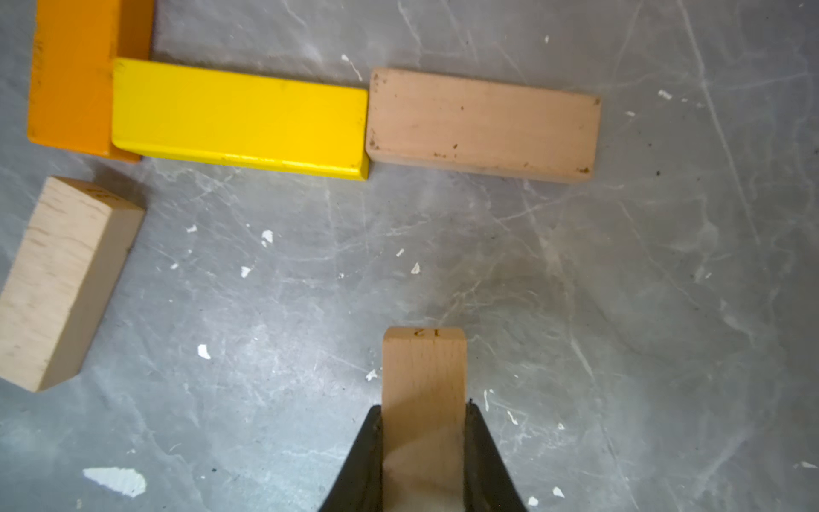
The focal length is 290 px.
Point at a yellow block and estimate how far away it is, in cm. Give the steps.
Position in the image: (206, 116)
Endpoints: (113, 104), (364, 135)
Size in pixels = √((364 - 113)² + (135 - 104)²) = 253 px
Physical size ≈ 9.2 cm
Distance = focal length · physical size / size in pixels = 290 · 9.2 / 253 = 10.5 cm
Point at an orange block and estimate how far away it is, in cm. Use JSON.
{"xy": [86, 33], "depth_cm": 10.4}
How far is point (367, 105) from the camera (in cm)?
11.2
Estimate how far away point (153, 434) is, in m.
0.129
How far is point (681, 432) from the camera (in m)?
0.143
